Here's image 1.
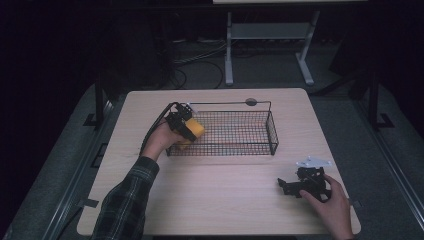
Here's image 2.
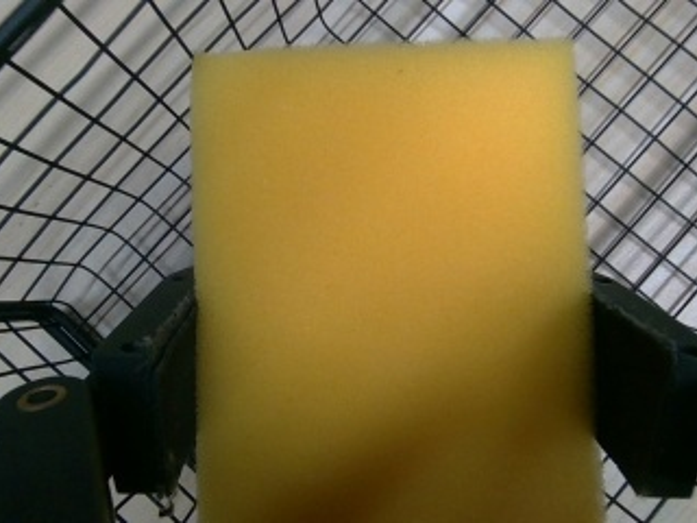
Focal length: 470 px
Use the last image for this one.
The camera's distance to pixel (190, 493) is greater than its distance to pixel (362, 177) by 5 centimeters.
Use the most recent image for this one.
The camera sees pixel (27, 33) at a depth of 8 centimeters.
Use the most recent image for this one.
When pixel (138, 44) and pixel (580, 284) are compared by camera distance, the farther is pixel (138, 44).
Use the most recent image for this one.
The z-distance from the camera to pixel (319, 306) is 8 centimeters.
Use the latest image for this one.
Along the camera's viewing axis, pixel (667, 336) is 7 centimeters out.
